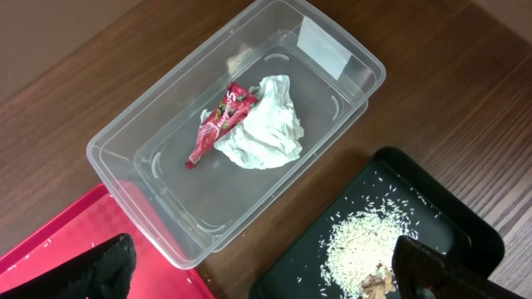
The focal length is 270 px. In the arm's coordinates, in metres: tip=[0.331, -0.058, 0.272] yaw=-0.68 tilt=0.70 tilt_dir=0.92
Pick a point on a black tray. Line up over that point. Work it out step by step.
Black tray: at (457, 233)
Where the gripper would land: (269, 229)
Error right in the image ≈ 0.253 m
Error up in the image ≈ -0.005 m
Image right, in the arm's axes = (cos(yaw), sin(yaw)) = (cos(-0.68), sin(-0.68)) = (0.778, -0.629)
Image up, in the arm's axes = (-sin(yaw), cos(yaw)) = (0.629, 0.778)
Move = error right × image right + error up × image up = 0.253 × (0.778, -0.629) + (-0.005) × (0.629, 0.778) = (0.194, -0.163) m
Goal = tip + move = (0.331, -0.058) + (0.194, -0.163) = (0.525, -0.221) m
Distance to move = √(0.194² + (-0.163)²) = 0.253 m
Lined up before moving (within 0.02 m)? 0.253 ≥ 0.02, so no
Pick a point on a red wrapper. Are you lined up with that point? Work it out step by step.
Red wrapper: at (237, 103)
Where the gripper would land: (269, 229)
Error right in the image ≈ -0.045 m
Error up in the image ≈ 0.170 m
Image right, in the arm's axes = (cos(yaw), sin(yaw)) = (cos(-0.68), sin(-0.68)) = (0.778, -0.629)
Image up, in the arm's axes = (-sin(yaw), cos(yaw)) = (0.629, 0.778)
Move = error right × image right + error up × image up = -0.045 × (0.778, -0.629) + 0.170 × (0.629, 0.778) = (0.072, 0.161) m
Goal = tip + move = (0.331, -0.058) + (0.072, 0.161) = (0.403, 0.103) m
Distance to move = √(0.072² + 0.161²) = 0.176 m
Lined up (within 0.02 m)? 0.176 ≥ 0.02, so no
